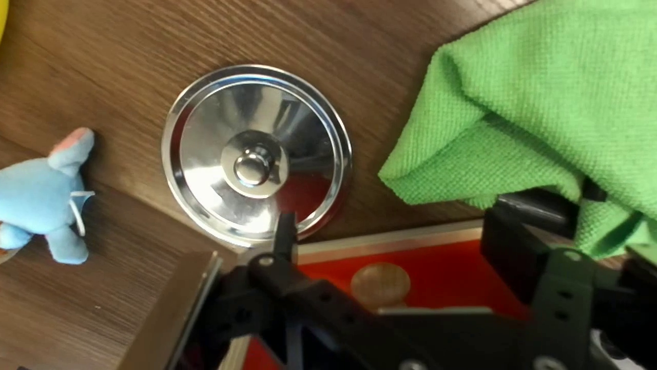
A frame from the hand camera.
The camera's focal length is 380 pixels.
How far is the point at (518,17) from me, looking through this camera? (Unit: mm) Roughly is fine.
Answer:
155 millimeters.
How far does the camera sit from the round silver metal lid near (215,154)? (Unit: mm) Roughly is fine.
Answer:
197 millimeters.
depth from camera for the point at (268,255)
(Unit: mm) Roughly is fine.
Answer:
119 millimeters.
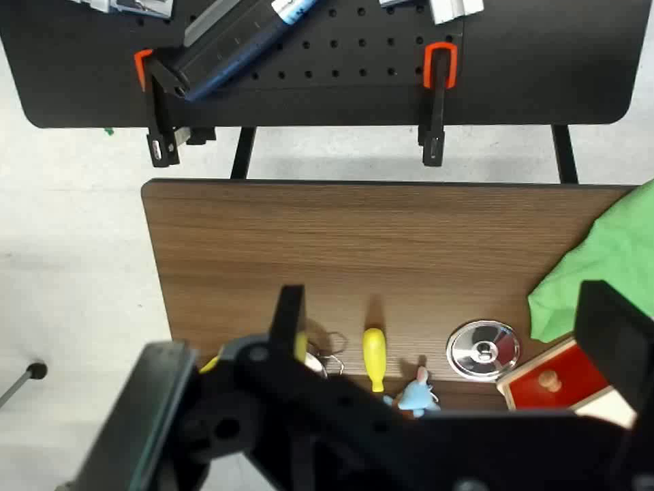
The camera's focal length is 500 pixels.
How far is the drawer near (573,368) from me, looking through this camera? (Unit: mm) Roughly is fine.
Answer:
613 millimeters.
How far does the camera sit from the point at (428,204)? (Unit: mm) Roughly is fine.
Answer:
579 millimeters.
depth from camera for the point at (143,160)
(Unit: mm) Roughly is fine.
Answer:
1509 millimeters.
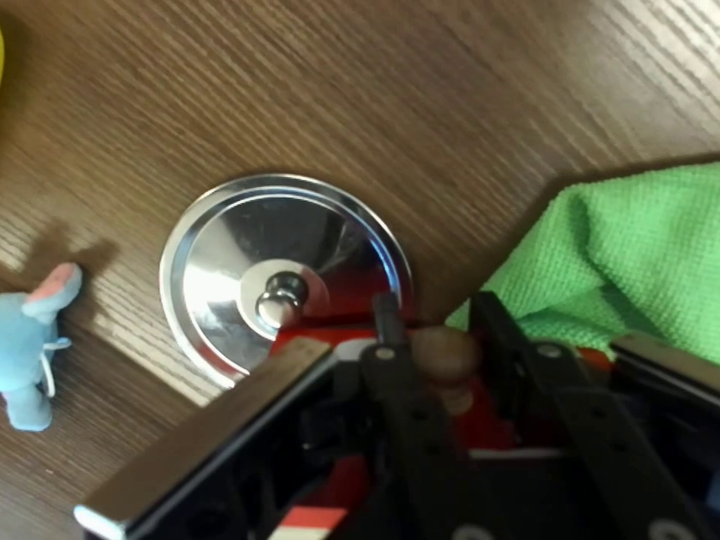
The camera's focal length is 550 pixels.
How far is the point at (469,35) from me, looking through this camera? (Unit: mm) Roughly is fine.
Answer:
174 millimeters.
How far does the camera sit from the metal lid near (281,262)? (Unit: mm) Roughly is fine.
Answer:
208 millimeters.
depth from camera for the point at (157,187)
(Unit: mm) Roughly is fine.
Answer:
204 millimeters.
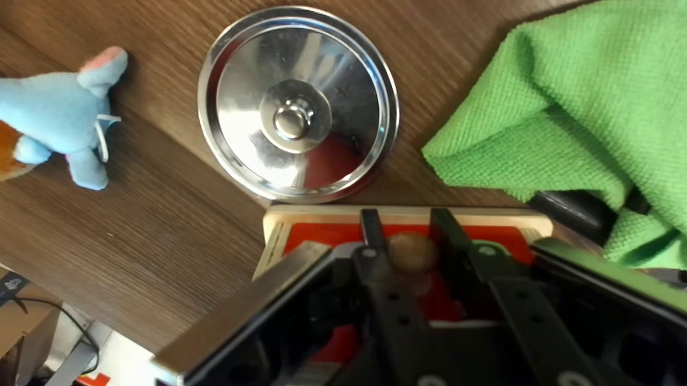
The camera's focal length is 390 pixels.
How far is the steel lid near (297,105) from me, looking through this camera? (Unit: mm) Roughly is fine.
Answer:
191 millimeters.
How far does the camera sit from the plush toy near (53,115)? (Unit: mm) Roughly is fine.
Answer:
175 millimeters.
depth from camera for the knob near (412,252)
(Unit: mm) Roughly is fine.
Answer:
156 millimeters.
